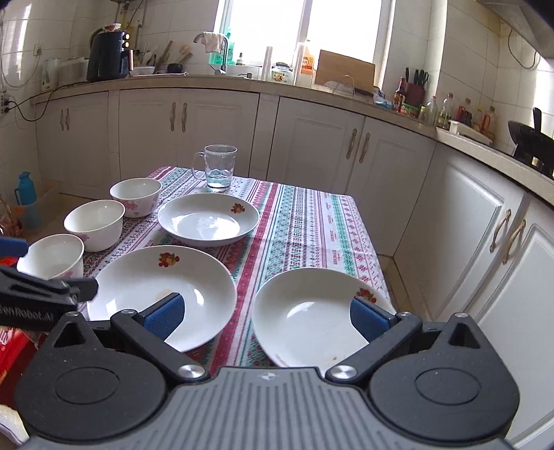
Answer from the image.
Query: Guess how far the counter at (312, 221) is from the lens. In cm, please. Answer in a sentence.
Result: Relative to the camera, the counter at (312, 221) sits at a depth of 54.5 centimeters.
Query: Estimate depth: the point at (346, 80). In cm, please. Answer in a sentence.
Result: The camera is separated from the point at (346, 80) by 125.7 centimeters.
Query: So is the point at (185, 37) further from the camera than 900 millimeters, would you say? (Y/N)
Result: Y
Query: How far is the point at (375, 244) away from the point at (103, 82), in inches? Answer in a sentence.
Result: A straight line from the point at (375, 244) to the point at (103, 82) would be 67.3 inches long.
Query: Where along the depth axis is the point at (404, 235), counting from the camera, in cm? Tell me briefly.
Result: The point at (404, 235) is at a depth of 123.0 centimeters.
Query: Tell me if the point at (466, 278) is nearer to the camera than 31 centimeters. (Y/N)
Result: N
